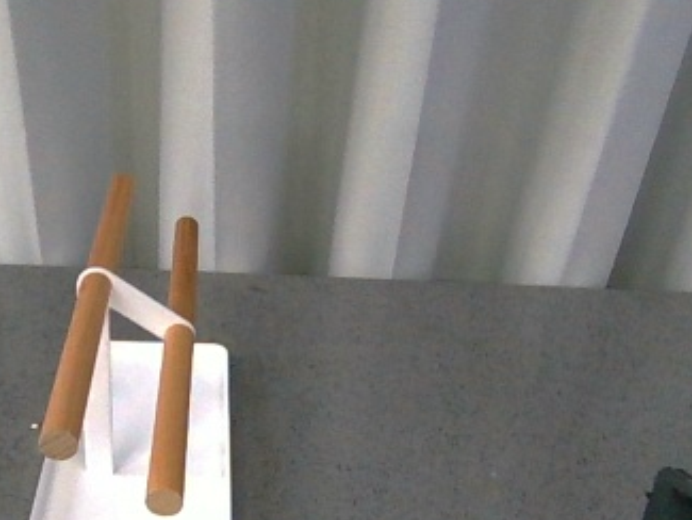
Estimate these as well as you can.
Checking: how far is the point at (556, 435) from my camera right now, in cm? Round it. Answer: About 57 cm
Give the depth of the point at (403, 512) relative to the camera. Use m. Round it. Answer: About 0.48 m
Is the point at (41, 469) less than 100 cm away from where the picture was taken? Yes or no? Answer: Yes
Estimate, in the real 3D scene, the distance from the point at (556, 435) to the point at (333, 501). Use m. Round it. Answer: About 0.17 m
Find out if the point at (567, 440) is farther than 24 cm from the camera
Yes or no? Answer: Yes
